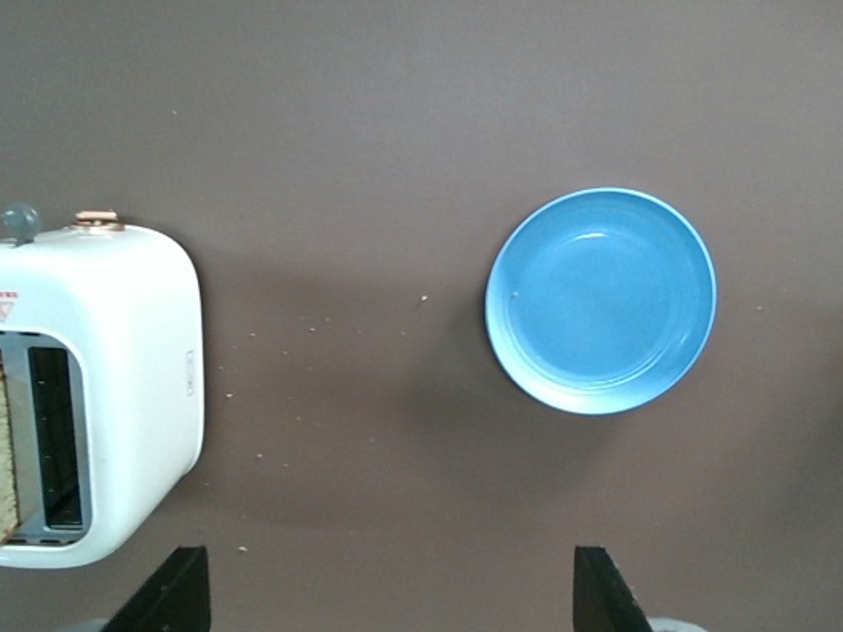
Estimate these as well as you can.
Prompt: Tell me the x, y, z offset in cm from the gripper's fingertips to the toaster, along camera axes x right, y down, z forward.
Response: (-20.5, -7.2, 21.6)

